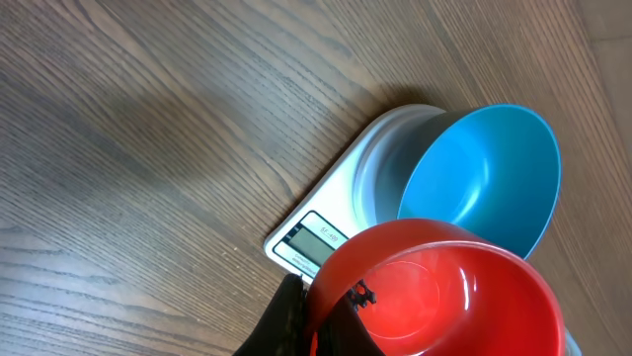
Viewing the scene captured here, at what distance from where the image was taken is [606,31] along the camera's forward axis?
368 mm

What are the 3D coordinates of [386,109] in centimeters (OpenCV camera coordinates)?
(6.8, -6.8, 31.5)

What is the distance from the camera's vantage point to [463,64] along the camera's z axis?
0.332m

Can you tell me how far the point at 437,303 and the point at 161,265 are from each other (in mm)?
252

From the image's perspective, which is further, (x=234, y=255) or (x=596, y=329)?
(x=596, y=329)

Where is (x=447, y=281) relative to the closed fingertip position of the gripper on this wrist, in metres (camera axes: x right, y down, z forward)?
(0.041, -0.002, 0.003)

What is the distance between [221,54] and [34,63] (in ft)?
0.398

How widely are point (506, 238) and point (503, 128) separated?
10.9cm

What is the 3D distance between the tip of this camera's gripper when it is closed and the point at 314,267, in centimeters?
22.8

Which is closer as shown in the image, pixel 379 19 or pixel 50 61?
pixel 50 61

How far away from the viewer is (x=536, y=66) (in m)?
0.369

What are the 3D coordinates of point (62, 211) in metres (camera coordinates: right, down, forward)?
(-0.193, 0.024, 0.240)

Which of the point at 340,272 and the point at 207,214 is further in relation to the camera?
the point at 207,214

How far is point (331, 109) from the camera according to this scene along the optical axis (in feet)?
0.966

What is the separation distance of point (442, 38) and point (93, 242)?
1.191 ft

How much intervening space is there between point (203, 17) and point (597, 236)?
0.652 meters

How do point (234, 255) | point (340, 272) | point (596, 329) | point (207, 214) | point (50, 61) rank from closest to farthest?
point (340, 272)
point (50, 61)
point (207, 214)
point (234, 255)
point (596, 329)

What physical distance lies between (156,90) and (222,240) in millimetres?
138

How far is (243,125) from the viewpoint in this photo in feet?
0.887

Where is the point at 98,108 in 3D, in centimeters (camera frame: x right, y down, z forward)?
(-15.9, -5.1, 23.0)

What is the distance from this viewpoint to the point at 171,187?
26.4 cm

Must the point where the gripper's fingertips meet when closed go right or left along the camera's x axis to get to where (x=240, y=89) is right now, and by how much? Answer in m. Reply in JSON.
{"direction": "left", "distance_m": 0.062}

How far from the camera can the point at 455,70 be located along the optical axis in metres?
0.331

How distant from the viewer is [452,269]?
9.7cm

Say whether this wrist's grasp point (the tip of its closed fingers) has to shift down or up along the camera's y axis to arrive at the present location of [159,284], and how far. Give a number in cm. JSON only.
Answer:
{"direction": "down", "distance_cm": 6.0}

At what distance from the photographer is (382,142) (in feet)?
0.919

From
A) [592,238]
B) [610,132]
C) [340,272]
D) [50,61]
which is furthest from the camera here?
[592,238]
